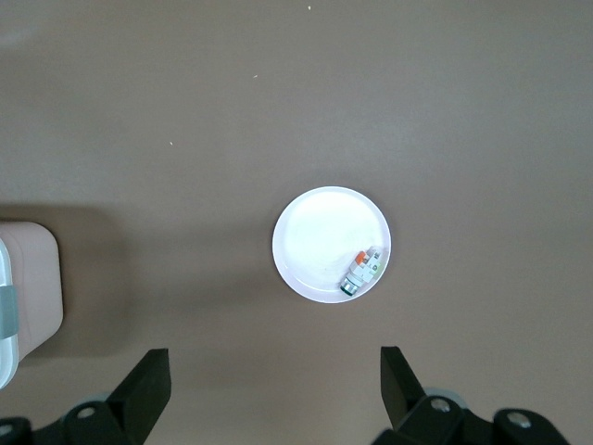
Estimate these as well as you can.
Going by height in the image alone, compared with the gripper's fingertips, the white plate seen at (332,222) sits higher.
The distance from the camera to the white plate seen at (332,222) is 56.8 centimetres.
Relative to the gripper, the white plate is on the right.
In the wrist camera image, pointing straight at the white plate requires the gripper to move up.
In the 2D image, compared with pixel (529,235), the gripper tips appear lower.
